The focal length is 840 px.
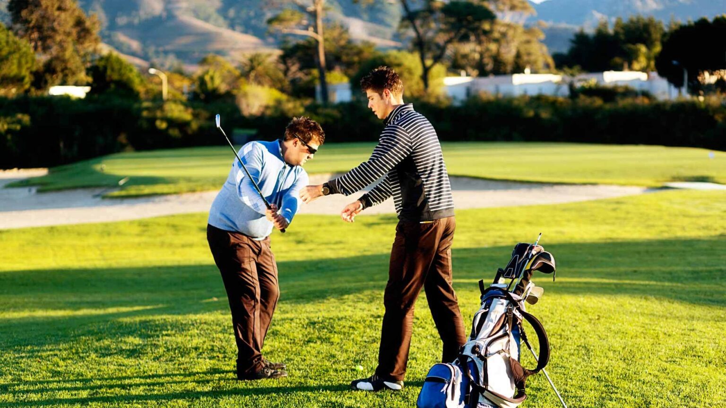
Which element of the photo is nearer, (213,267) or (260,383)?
(260,383)

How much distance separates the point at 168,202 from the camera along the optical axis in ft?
80.4

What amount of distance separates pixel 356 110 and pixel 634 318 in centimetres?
4966

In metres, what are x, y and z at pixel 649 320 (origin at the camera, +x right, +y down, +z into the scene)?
(2.72, 1.11, 7.96)

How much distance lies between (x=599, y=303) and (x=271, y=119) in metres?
49.5

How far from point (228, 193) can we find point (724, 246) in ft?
31.6

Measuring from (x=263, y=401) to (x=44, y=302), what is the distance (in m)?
6.59

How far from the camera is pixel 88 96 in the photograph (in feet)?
197

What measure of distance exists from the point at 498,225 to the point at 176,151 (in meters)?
33.9

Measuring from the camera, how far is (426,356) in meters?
6.79

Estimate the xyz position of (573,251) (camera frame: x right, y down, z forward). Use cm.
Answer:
(338, 77, 1348)

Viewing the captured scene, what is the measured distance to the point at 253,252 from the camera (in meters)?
6.37

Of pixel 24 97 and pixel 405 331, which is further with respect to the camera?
pixel 24 97

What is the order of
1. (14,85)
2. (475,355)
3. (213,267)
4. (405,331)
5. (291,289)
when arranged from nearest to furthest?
(475,355) → (405,331) → (291,289) → (213,267) → (14,85)

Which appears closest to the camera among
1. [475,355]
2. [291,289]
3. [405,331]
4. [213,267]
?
[475,355]

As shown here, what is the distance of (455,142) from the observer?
5341 cm

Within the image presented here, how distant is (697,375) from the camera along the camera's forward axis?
6148 millimetres

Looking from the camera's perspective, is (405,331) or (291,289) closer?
(405,331)

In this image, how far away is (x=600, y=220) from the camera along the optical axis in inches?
714

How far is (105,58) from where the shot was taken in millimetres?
68938

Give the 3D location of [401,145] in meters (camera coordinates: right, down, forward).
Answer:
(0.25, -0.39, 5.57)

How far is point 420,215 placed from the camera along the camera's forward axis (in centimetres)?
567

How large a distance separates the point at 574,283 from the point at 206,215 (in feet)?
41.7
